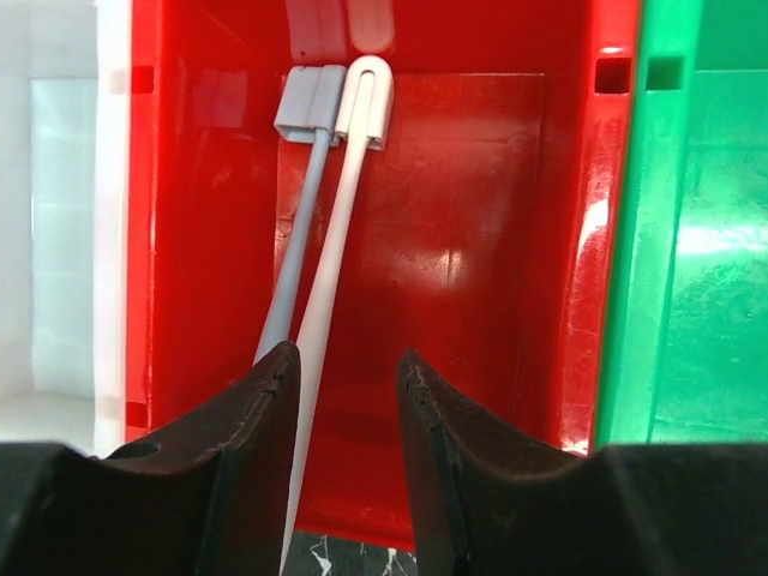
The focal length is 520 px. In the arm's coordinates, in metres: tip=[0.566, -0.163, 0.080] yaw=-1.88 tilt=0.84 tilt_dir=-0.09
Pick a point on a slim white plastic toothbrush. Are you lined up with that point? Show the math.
Slim white plastic toothbrush: at (361, 125)
Spot straight below the gripper: (380, 330)
Offset right in the picture ~ -0.002 m
Offset up in the picture ~ 0.072 m
Picture right, in the arm's axes = (cos(yaw), sin(yaw)) = (cos(-1.88), sin(-1.88)) = (-0.304, -0.953)
Picture up, in the arm's axes = (-sin(yaw), cos(yaw)) = (0.953, -0.304)
Move = offset right * picture right + offset up * picture up = -0.002 * (-0.304, -0.953) + 0.072 * (0.953, -0.304) = (0.069, -0.020) m
Goal = tip + move = (0.566, -0.163) + (0.069, -0.020) = (0.635, -0.183) m
Length of the move = sqrt(0.069**2 + (-0.020)**2) = 0.072 m
Lined up (within 0.02 m)? 0.072 >= 0.02, so no
